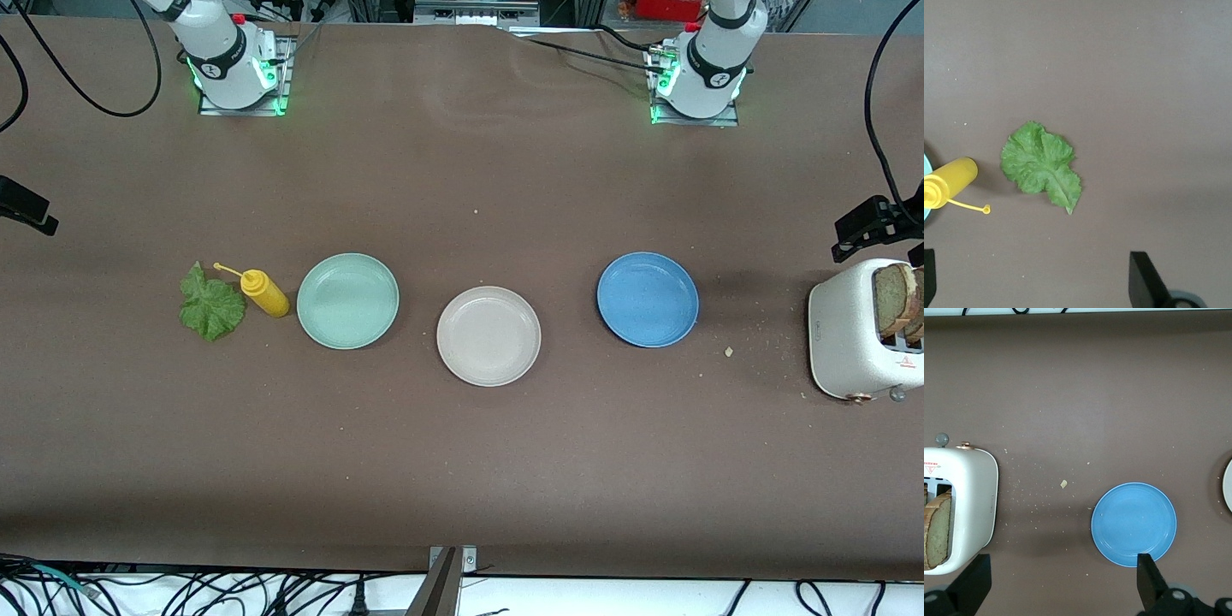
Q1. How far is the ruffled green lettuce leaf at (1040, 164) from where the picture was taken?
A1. 0.557 m.

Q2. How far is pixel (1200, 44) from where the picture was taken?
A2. 0.535 m.

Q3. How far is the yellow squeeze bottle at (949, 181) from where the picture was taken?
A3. 0.446 m.

